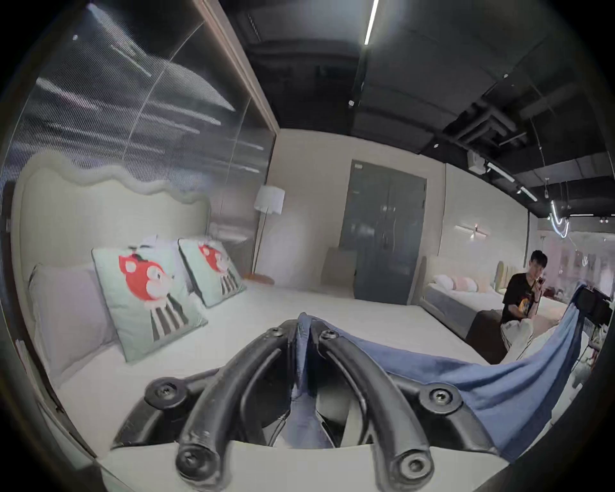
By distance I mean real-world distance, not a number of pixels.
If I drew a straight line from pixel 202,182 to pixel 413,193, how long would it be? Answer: Close to 3130 millimetres.
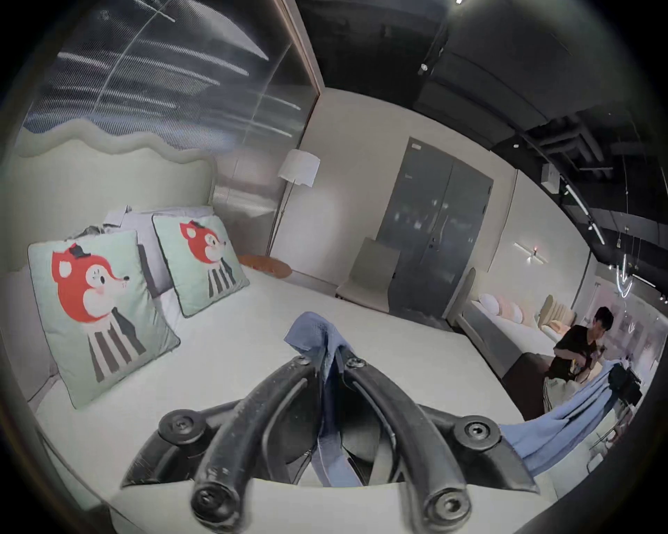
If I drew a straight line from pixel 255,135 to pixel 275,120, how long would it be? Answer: Close to 363 millimetres.
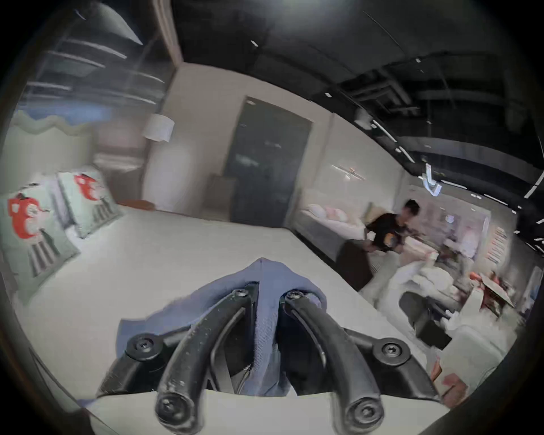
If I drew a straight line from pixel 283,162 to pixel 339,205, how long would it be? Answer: Close to 1573 millimetres.
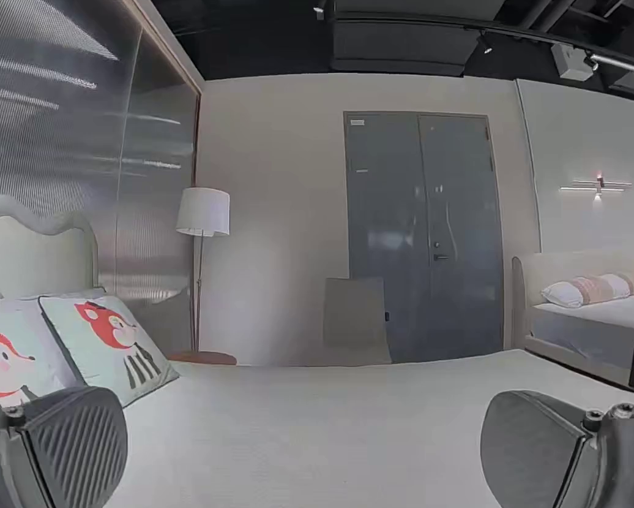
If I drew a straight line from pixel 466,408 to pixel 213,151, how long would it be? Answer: Close to 2909 millimetres.
